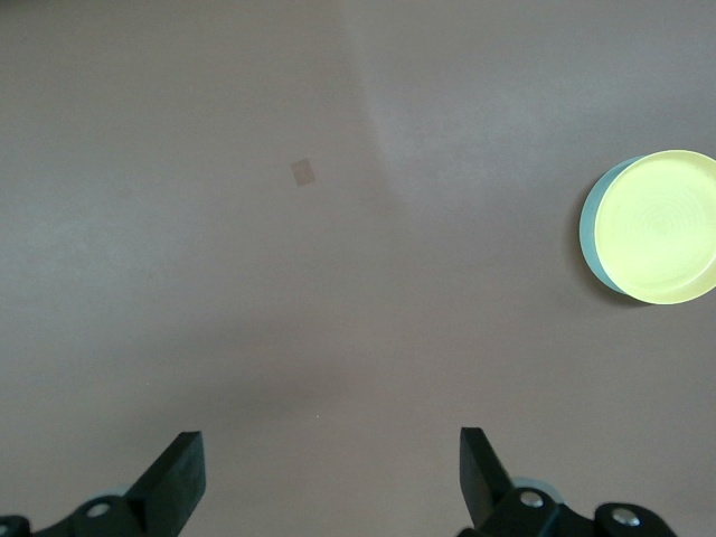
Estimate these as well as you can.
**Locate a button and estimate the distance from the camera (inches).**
I can't find the button in this picture.

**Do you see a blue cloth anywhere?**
no

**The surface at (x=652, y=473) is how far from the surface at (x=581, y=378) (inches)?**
6.7 inches

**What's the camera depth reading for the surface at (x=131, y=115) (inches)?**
21.0 inches

